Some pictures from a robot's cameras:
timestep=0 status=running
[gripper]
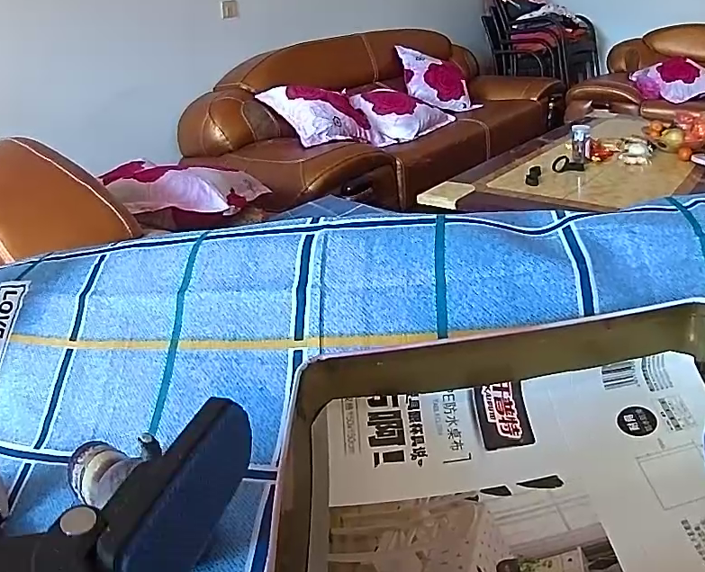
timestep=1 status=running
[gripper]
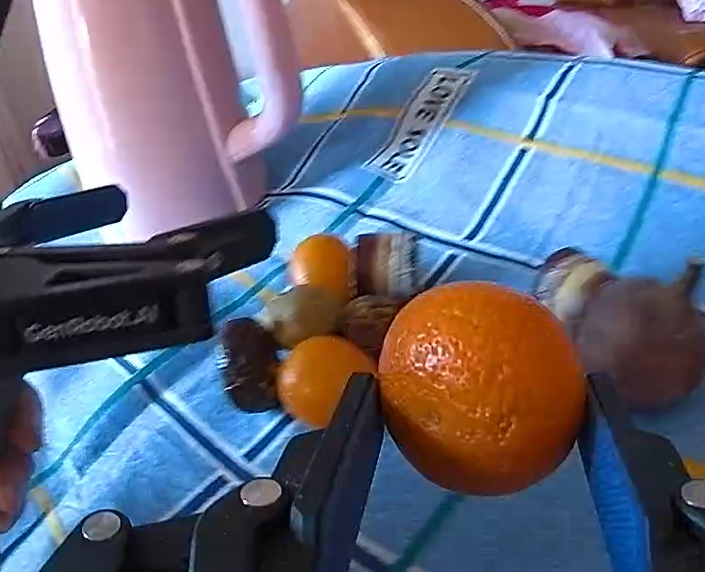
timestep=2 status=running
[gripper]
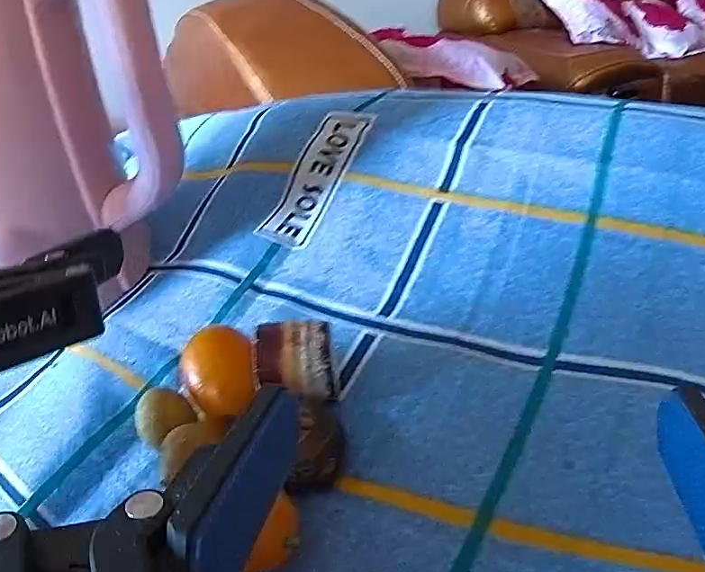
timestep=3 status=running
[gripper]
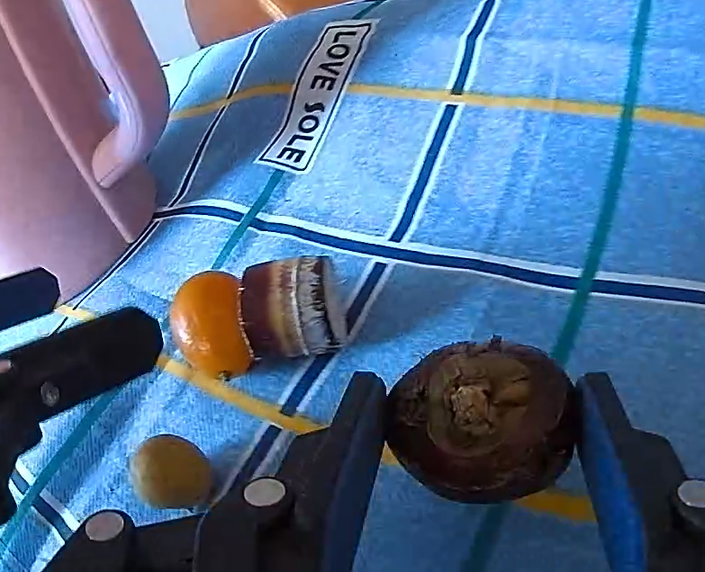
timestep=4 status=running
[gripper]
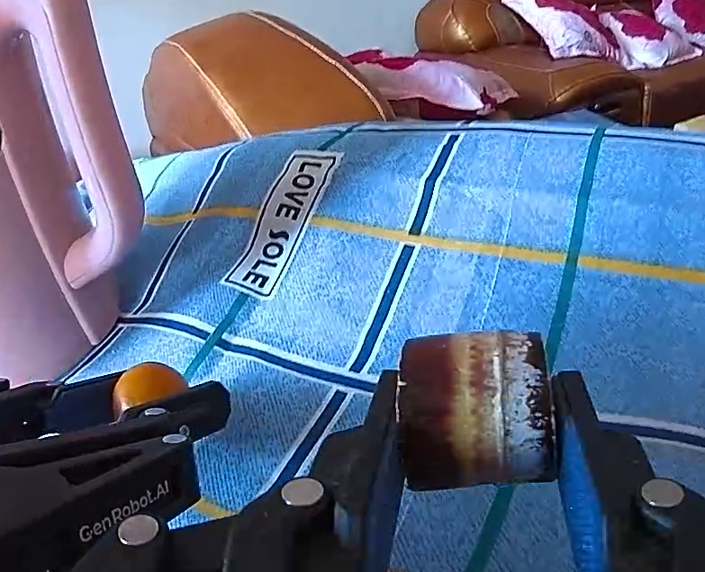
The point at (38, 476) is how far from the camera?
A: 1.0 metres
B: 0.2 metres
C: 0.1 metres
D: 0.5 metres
C

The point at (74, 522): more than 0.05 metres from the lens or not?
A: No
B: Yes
B

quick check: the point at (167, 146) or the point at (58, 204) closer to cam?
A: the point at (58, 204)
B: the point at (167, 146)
A

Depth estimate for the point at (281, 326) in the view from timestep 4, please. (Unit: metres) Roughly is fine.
0.3 metres

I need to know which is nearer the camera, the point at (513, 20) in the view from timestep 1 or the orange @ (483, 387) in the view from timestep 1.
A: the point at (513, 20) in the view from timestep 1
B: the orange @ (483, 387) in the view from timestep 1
B

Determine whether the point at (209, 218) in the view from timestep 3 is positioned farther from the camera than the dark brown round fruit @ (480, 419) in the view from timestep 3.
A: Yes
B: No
A

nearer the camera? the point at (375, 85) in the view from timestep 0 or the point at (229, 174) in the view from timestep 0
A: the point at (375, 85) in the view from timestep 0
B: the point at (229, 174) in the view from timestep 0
B

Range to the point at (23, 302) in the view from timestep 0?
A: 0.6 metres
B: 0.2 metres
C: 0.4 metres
C

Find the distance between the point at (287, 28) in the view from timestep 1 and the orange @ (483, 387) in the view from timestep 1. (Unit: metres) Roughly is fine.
0.3 metres

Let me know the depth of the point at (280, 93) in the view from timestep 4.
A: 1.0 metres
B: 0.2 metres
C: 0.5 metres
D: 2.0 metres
A

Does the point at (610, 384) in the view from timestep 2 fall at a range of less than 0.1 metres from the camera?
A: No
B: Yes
A

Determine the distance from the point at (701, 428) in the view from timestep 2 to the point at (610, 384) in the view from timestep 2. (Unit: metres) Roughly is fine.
0.1 metres

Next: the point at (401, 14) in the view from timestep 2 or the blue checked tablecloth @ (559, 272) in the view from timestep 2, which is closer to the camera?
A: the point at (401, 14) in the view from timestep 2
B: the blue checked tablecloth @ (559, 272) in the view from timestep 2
B

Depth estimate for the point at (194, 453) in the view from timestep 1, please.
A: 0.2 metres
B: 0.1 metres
A

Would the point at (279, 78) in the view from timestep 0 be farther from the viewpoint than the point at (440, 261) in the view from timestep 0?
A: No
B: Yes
B

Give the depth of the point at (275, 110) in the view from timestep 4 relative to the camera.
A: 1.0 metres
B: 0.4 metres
A

